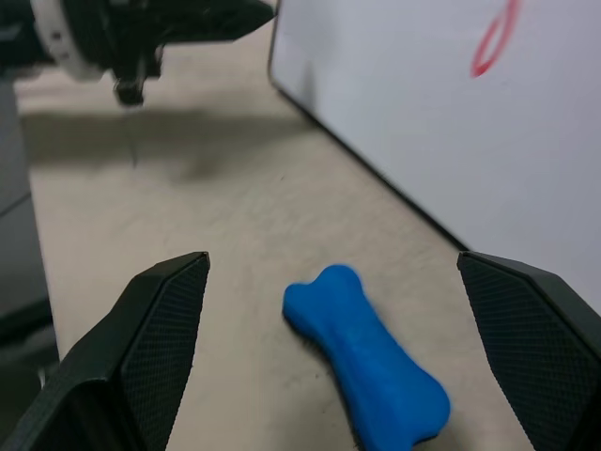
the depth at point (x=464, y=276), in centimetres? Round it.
10 centimetres
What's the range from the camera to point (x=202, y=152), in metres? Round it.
0.25 metres
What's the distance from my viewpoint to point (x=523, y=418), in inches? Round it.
3 inches
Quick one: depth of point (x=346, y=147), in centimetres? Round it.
25 centimetres
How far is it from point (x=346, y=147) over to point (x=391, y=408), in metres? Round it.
0.17 metres
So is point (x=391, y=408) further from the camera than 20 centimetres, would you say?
no
